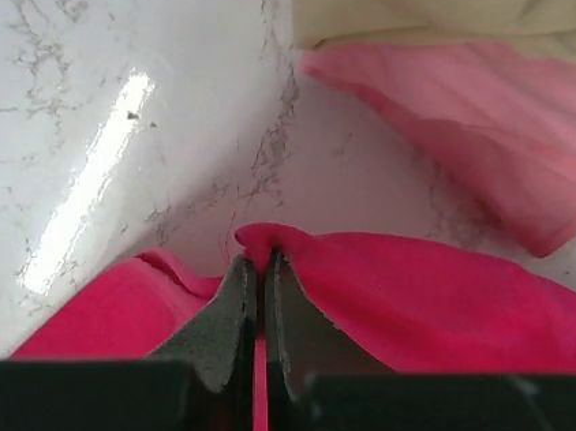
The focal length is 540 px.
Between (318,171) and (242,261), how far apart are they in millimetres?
229

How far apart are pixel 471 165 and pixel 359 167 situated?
72 mm

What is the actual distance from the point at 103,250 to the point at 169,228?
0.047 m

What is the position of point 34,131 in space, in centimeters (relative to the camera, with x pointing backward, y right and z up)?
(-33.0, -16.0, 5.3)

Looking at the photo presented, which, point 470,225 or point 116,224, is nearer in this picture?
point 116,224

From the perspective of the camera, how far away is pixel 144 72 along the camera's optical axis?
32.9 cm

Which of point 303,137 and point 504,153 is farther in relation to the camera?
point 303,137

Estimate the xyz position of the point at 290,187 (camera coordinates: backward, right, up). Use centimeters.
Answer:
(-36.1, 0.1, 1.9)

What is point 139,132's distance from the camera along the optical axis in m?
0.339

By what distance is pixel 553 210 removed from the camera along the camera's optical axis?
33.5cm

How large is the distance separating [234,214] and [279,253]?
217mm

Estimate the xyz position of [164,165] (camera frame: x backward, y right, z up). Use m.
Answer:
(-0.346, -0.081, 0.033)

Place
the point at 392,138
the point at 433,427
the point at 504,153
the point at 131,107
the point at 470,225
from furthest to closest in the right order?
the point at 470,225 > the point at 392,138 > the point at 131,107 > the point at 504,153 > the point at 433,427

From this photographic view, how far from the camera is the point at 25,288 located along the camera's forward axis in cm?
35.6

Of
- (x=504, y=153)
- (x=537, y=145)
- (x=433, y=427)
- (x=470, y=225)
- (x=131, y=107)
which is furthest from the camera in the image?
(x=470, y=225)

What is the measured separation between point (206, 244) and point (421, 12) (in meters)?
0.200

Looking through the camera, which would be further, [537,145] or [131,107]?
[131,107]

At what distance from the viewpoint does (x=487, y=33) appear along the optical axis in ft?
0.826

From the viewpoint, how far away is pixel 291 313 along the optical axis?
4.01 inches

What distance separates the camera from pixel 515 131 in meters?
0.284

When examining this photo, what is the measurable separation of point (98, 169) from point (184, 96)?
0.074 metres

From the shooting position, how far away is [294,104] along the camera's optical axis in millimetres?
347

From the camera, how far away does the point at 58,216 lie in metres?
0.346
